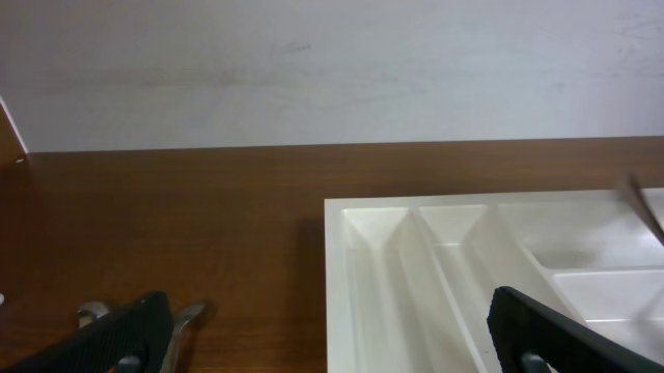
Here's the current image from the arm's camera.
Distance from the claw tips to the thin metal utensil at x=630, y=192 is estimated at 420 millimetres.
